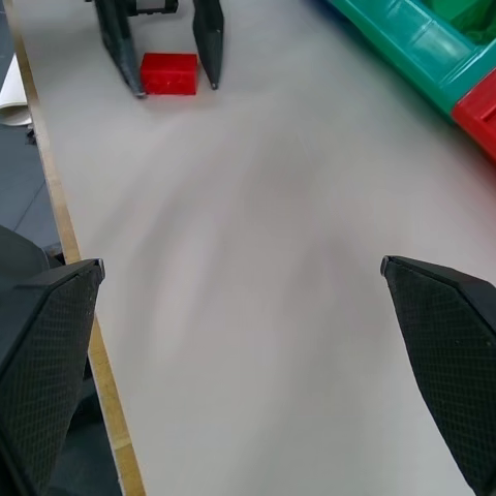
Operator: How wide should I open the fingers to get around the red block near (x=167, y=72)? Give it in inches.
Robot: Just about 1.3 in.
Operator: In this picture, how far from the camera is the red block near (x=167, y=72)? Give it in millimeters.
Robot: 232 mm.
